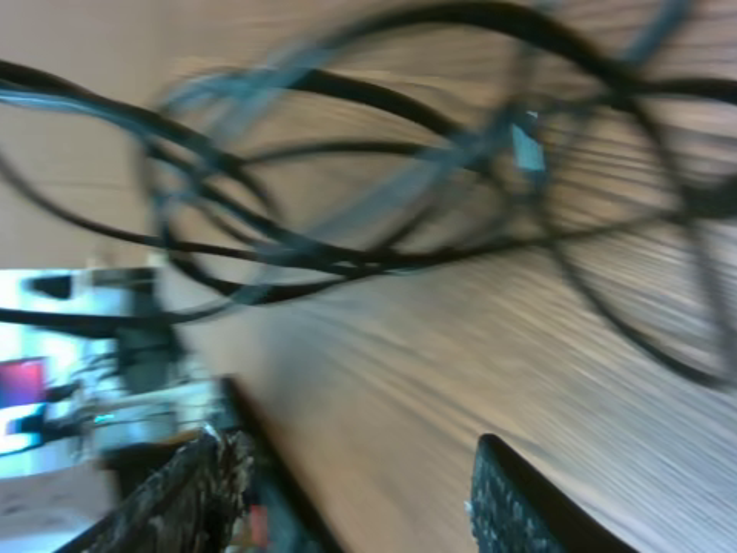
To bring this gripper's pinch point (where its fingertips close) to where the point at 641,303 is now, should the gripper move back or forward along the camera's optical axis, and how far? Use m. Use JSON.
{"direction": "forward", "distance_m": 0.107}

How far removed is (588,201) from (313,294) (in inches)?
10.11

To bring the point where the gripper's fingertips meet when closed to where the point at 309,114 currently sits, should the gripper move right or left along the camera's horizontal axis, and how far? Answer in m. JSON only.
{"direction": "left", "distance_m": 0.048}

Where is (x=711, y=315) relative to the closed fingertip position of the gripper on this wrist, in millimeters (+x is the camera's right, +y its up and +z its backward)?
(126, 20, -87)

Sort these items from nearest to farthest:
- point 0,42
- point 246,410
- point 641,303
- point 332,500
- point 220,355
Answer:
point 641,303
point 332,500
point 246,410
point 220,355
point 0,42

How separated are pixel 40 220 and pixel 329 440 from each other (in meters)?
0.65

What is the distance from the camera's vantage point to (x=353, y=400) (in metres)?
0.38

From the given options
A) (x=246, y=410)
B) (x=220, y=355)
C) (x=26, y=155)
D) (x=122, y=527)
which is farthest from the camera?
(x=26, y=155)

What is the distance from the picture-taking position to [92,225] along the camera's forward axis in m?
0.83

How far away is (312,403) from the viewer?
438 mm

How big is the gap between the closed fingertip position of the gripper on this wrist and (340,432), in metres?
0.32

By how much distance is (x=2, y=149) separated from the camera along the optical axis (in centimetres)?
72.8

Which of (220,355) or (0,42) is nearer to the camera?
(220,355)

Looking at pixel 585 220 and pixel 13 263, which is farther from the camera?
pixel 13 263

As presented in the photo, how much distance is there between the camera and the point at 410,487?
0.33 m

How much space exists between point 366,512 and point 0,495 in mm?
259

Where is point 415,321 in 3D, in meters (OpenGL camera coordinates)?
(0.030, -0.029, -0.318)

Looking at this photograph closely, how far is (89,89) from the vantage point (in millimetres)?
764

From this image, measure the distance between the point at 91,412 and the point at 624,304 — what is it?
2635 mm

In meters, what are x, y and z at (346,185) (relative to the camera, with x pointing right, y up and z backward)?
(-0.017, 0.069, -0.376)

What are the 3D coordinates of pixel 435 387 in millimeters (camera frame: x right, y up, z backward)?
(41, -68, -306)

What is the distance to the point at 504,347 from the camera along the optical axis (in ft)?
0.85

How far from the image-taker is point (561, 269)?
0.23 m

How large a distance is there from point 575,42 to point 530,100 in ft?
0.10

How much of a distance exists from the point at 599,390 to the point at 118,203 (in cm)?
83.2

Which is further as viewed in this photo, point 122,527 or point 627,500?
point 627,500

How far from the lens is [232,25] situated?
1.805ft
